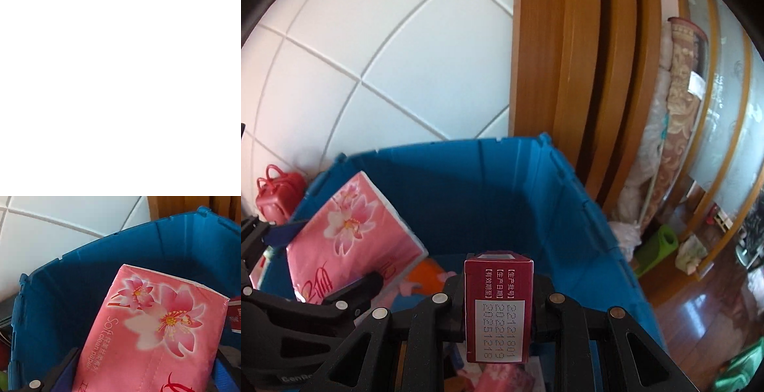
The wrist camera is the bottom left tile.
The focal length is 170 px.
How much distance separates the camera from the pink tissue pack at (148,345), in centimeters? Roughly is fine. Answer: Estimated at 8 cm.
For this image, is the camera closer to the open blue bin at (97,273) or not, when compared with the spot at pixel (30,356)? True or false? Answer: False
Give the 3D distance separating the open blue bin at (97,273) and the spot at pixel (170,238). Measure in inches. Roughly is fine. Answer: The distance is about 6 in.
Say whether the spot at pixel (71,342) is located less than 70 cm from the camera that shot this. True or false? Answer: True
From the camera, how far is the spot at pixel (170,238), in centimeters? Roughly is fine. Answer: Around 31 cm.
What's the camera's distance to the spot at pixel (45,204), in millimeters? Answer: I'd estimate 398 mm.
